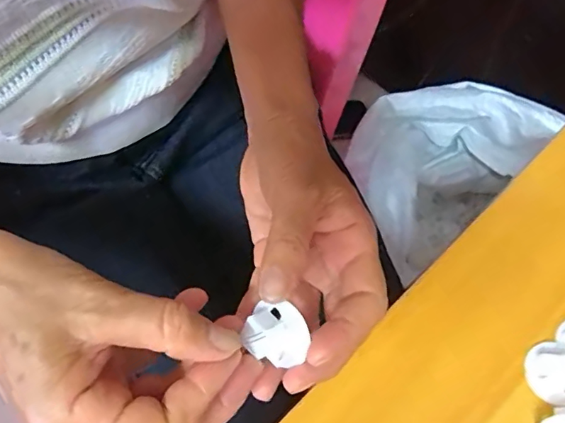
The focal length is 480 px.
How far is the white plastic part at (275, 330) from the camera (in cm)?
21.8
